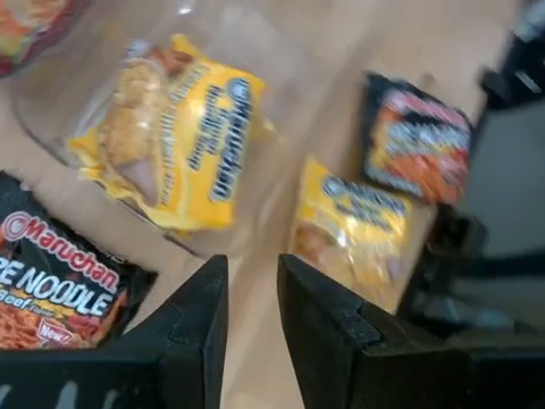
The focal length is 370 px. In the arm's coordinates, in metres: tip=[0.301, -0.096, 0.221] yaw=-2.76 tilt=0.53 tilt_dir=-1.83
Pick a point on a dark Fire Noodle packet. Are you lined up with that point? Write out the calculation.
Dark Fire Noodle packet: pixel (19, 283)
Spot straight below the gripper: (153, 247)
Error right in the image ≈ -0.099 m
Error up in the image ≈ -0.024 m
Image right, in the arm's axes = (cos(yaw), sin(yaw)) = (cos(-2.76), sin(-2.76)) = (-0.928, -0.372)
Image up, in the arm's axes = (-sin(yaw), cos(yaw)) = (0.372, -0.928)
Move = error right * image right + error up * image up = -0.099 * (-0.928, -0.372) + (-0.024) * (0.372, -0.928) = (0.083, 0.059) m
Goal = tip + move = (0.301, -0.096) + (0.083, 0.059) = (0.384, -0.037) m
Length of the move = sqrt(0.083^2 + 0.059^2) = 0.102 m
Lined up (within 0.02 m)? 0.102 >= 0.02, so no
